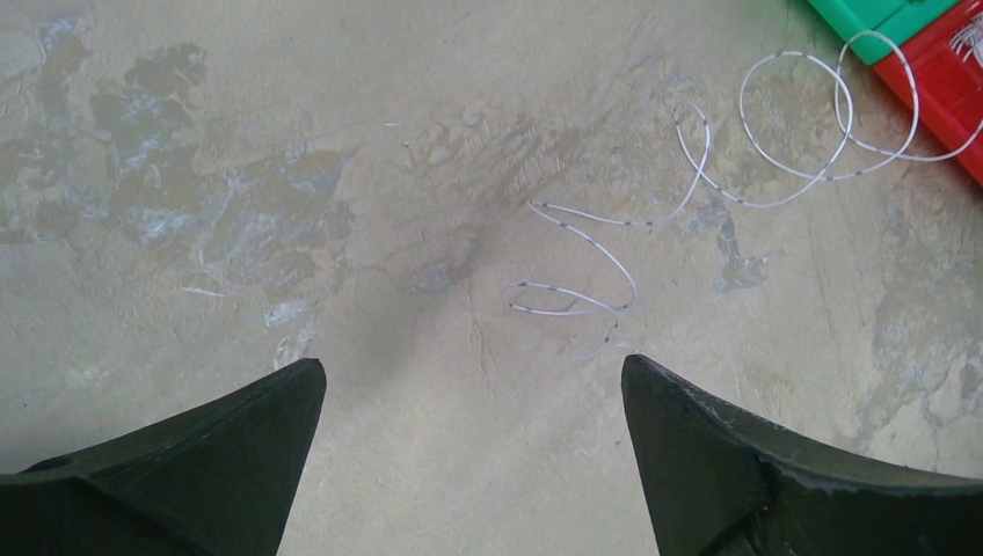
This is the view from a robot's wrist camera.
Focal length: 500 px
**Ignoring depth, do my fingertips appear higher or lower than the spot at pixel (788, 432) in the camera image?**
Higher

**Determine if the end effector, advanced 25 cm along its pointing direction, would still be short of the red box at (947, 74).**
No

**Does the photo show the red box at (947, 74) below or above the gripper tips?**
Above

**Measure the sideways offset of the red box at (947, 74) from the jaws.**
Right 248 mm

